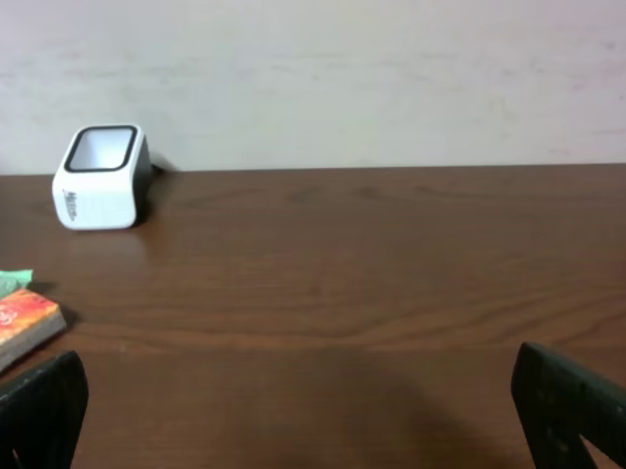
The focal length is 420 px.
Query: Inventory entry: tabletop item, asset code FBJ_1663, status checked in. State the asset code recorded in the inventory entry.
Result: The asset code is FBJ_1663.
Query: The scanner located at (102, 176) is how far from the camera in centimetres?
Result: 43.9
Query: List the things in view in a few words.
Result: White device, orange-topped box, green item, wooden surface, pale wall, black gripper fingers
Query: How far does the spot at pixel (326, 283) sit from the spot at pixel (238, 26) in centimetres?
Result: 33.7
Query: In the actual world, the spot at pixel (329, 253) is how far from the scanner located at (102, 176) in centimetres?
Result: 25.4
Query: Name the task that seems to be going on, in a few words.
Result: Unclear; possibly tabletop picking, gripper empty
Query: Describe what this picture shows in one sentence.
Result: A dark brown wooden surface against a whitish wall holds a small white device with a dark-rimmed top, with part of an orange-topped box and something green at the left edge and black gripper fingers in the lower corners.
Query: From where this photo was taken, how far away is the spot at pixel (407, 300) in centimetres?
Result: 36.5
